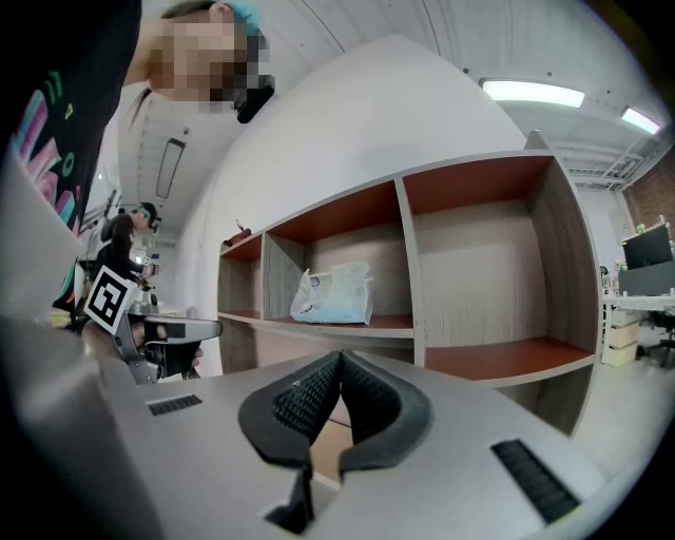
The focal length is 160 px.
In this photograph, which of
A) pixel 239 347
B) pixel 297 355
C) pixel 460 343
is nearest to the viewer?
pixel 460 343

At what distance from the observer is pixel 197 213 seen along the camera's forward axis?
1.740 metres

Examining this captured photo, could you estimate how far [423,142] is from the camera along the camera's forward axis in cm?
32.4

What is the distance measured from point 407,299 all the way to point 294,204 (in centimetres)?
47.5

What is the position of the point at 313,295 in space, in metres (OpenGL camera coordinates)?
(-0.046, -0.047, -0.280)

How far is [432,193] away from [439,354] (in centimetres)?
28.6

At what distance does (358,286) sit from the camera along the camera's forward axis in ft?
0.767

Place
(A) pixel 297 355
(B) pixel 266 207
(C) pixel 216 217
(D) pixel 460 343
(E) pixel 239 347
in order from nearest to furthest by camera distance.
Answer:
(D) pixel 460 343 < (A) pixel 297 355 < (E) pixel 239 347 < (B) pixel 266 207 < (C) pixel 216 217

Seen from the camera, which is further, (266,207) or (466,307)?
(266,207)

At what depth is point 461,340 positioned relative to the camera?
0.246 metres

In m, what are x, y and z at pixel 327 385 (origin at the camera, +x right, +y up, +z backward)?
(-0.007, -0.069, -0.082)

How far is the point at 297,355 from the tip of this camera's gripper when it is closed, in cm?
41.4

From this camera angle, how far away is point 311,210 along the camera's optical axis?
290 millimetres

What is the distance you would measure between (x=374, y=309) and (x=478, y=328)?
214 mm

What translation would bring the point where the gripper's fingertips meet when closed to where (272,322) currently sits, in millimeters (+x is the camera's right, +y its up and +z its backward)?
(-132, -57, -202)

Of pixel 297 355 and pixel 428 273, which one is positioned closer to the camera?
pixel 428 273

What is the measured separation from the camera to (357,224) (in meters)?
0.357

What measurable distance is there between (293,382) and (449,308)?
312mm

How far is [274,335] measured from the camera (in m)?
0.505

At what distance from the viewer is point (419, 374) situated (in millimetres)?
63

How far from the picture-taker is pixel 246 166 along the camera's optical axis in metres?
0.915

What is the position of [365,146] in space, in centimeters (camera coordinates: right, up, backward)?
(7.9, 37.8, -41.1)

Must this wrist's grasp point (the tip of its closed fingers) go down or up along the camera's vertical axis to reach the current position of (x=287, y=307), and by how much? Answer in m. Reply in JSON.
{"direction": "down", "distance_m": 0.042}

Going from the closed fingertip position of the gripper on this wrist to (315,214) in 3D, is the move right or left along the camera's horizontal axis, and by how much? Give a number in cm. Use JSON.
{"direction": "left", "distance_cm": 4.0}

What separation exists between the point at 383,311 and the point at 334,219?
0.225m

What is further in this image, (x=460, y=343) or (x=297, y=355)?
(x=297, y=355)

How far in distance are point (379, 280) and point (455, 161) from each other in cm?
26.0
